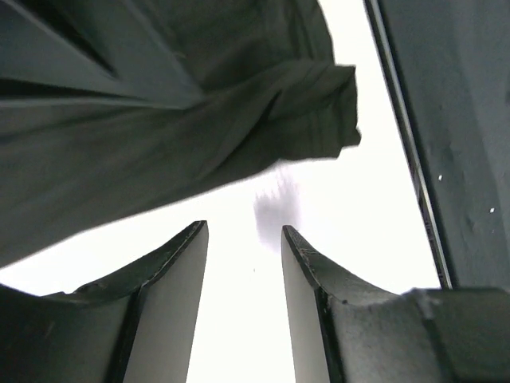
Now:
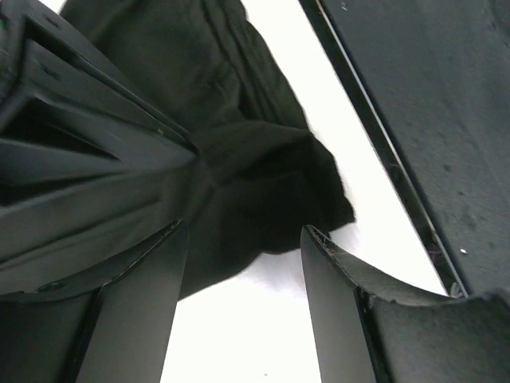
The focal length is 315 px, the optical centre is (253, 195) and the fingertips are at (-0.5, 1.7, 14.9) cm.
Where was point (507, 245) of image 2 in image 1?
[474, 176]
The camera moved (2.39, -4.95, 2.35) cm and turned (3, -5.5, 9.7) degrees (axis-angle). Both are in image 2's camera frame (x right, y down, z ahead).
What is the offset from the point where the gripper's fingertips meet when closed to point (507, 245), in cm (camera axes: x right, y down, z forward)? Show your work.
Match in image 1: (474, 176)
Lens distortion: small
Without the rotation = (474, 176) rotated by (-3, 5.5, -9.7) degrees = (515, 149)
Parallax in y = 149 - 245 = -96 px
Pixels from centre = 149 - 195 = -46 px
Depth = (focal length · move down - pixels from centre · move ahead) / parallax = (315 · (-4.95) - (-46) · 2.35) / (-96) = (-1559.25 - (-108.1)) / (-96) = -1451.15 / (-96) = 15.1 cm
Right of the camera ≈ 12.4 cm
Down from the camera ≈ 2.4 cm
From the fingertips = (right, down, depth) - fingertips = (12.4, 2.4, 15.1) - (-0.5, 1.7, 14.9) = (12.9, 0.7, 0.2) cm
Between the fingers? no
